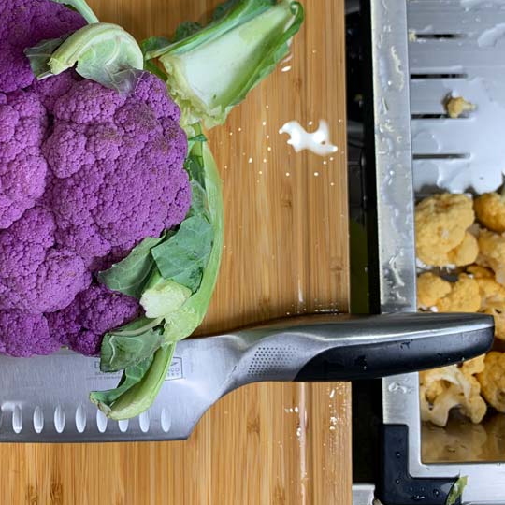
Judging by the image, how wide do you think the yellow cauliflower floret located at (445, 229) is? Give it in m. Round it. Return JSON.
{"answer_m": 0.04}
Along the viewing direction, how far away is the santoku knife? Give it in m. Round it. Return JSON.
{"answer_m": 0.49}
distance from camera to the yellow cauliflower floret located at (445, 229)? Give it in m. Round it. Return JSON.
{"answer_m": 0.55}
